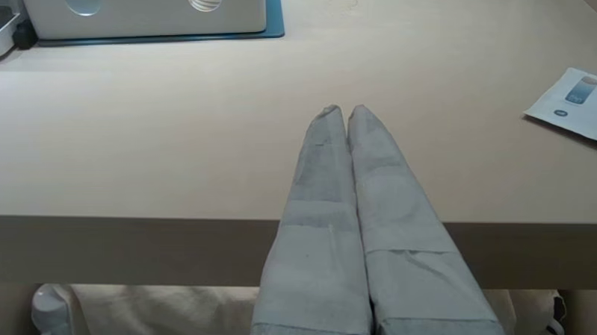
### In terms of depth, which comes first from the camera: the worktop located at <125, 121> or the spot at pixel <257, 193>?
the spot at pixel <257, 193>

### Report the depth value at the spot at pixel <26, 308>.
69.9 cm

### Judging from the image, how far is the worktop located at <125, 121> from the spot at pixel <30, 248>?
14.0 cm

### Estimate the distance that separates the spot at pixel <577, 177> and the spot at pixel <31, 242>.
46.4 cm

